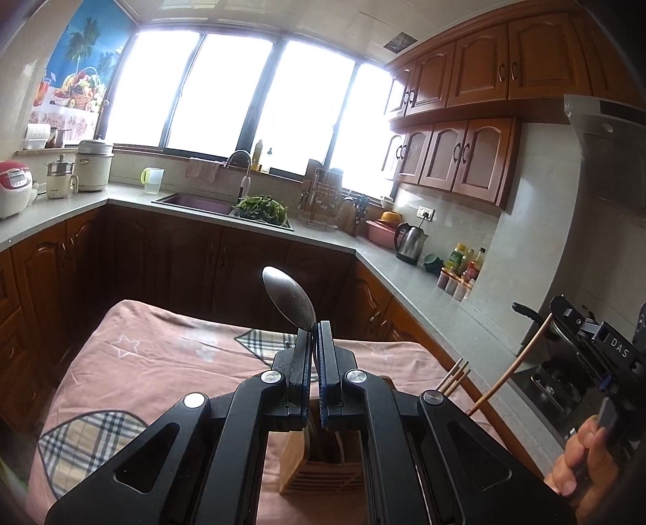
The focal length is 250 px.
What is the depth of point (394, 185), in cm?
200.3
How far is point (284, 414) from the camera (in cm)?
6.6
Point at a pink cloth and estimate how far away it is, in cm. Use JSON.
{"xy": [146, 356], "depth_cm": 34.4}
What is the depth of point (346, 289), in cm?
134.2
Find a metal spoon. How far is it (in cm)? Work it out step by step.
Location: (286, 292)
Opposite edges: (277, 307), (303, 289)
Span in the image = sqrt((303 - 277)**2 + (307 - 289)**2) = 32 px
Physical span ~ 1.4 cm
Distance = focal length * physical span / span in the image = 250 * 1.4 / 32 = 10.9 cm
